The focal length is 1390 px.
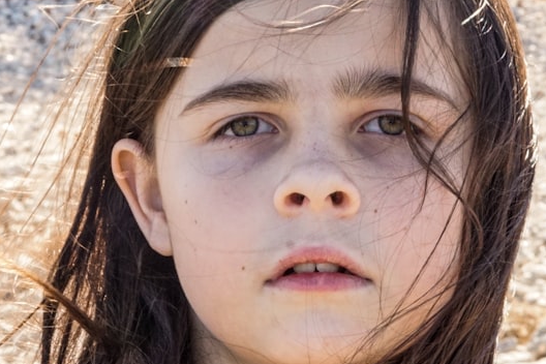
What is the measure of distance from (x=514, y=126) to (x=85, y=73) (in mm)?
658

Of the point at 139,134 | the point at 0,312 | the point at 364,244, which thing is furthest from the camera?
the point at 0,312

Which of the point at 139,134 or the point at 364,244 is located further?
the point at 139,134

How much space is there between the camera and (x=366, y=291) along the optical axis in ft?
5.25

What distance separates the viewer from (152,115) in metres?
1.83

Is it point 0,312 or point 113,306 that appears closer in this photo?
point 113,306

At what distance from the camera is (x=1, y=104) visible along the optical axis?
17.3 ft

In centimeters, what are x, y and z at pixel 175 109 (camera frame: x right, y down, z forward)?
(-12, -9, 177)

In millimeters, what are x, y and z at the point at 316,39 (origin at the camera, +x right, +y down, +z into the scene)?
(53, -170, 1660)

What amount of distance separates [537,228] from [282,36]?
2842 mm

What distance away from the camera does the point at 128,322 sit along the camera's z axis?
6.28 feet

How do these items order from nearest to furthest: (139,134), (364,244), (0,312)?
(364,244), (139,134), (0,312)

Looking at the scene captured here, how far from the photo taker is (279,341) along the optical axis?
63.3 inches

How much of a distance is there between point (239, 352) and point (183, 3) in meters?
0.45

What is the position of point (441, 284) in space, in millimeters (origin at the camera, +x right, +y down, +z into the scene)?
(206, 126, 1705)

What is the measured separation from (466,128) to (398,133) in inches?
4.3

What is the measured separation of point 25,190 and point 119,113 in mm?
476

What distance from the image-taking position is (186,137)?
68.4 inches

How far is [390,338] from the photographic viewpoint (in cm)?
166

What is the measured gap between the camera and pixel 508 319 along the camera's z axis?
12.2 feet

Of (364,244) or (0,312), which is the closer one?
(364,244)

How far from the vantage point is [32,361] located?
220 cm

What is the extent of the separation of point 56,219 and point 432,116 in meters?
0.66
